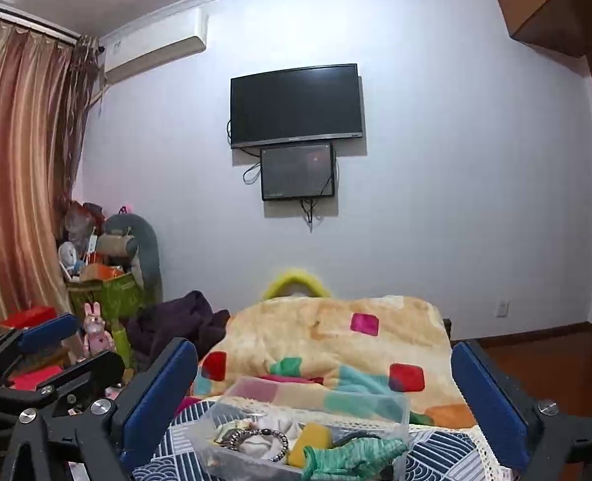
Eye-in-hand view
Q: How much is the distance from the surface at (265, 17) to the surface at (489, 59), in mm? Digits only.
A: 1400
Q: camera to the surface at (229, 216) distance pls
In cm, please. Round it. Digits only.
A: 174
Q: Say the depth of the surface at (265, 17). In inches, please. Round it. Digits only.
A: 61
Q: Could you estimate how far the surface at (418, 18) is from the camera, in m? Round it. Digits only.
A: 1.38
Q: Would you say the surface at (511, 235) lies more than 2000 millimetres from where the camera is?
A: nope
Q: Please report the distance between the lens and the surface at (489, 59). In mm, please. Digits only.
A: 1330
